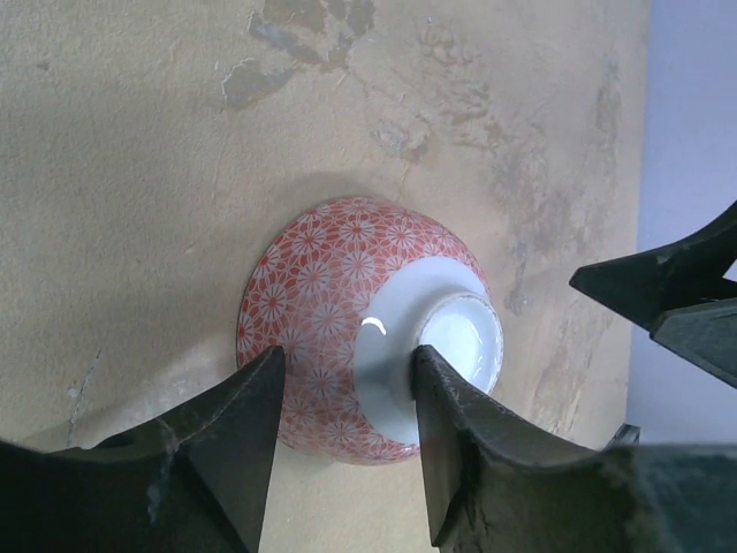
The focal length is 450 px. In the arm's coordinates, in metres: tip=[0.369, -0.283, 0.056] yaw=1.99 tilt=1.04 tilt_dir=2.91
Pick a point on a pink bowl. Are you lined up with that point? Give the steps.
Pink bowl: at (362, 262)
Spot straight below the gripper: (349, 355)
Gap right in the picture ≈ 0.006 m
Gap up in the picture ≈ 0.031 m
Picture right, in the arm's axes = (cos(yaw), sin(yaw)) = (cos(1.99), sin(1.99)) = (-0.407, 0.913)
Picture up, in the arm's axes = (-sin(yaw), cos(yaw)) = (-0.913, -0.407)
Move = gap right × picture right + gap up × picture up = 0.006 × (-0.407, 0.913) + 0.031 × (-0.913, -0.407) = (-0.031, -0.007) m
Target = tip + move = (0.369, -0.283) + (-0.031, -0.007) = (0.338, -0.290) m
Length of the move = √((-0.031)² + (-0.007)²) = 0.032 m
Lined up (within 0.02 m)? 0.032 ≥ 0.02, so no
